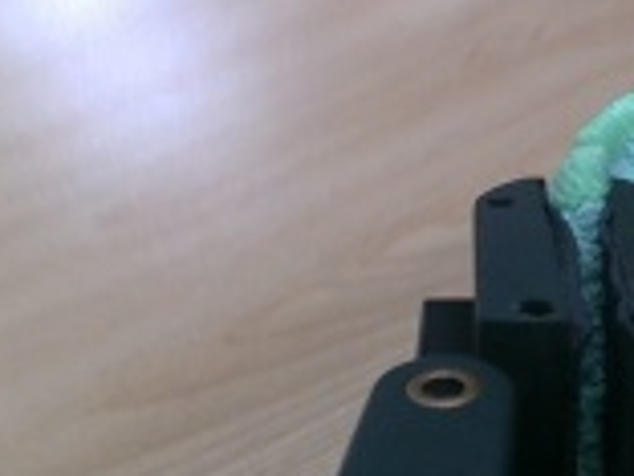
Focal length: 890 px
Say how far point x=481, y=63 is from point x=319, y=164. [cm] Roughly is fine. 7
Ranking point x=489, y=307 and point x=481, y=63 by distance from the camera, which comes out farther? point x=481, y=63
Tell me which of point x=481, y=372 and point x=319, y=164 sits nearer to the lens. point x=481, y=372
